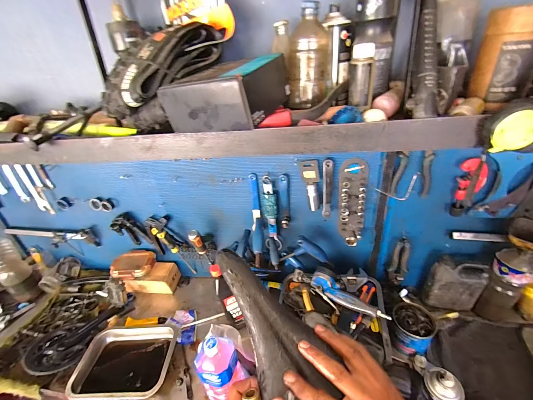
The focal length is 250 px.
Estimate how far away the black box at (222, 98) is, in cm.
43.9
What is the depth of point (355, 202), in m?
0.664
